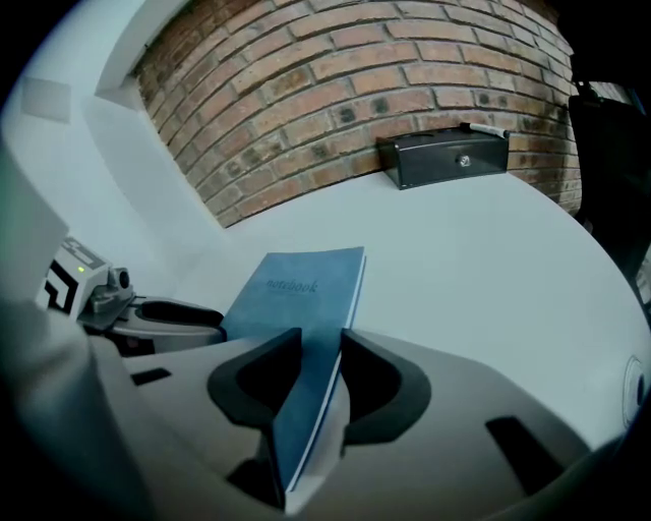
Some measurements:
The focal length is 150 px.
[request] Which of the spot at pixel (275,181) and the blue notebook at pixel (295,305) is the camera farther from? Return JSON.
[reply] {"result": "spot at pixel (275,181)"}
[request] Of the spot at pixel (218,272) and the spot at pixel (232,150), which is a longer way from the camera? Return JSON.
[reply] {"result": "spot at pixel (232,150)"}
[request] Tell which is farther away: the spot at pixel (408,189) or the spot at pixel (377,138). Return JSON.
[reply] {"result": "spot at pixel (377,138)"}
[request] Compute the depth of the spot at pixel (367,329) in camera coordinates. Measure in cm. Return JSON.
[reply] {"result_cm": 11.2}
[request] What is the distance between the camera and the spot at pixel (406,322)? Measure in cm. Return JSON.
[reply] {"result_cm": 10.3}
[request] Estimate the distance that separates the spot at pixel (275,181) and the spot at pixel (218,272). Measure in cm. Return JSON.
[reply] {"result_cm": 27.3}
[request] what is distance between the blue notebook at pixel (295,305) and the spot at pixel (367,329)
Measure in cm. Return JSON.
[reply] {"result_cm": 7.1}
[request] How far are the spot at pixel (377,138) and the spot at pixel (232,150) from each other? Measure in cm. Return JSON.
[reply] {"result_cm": 36.7}
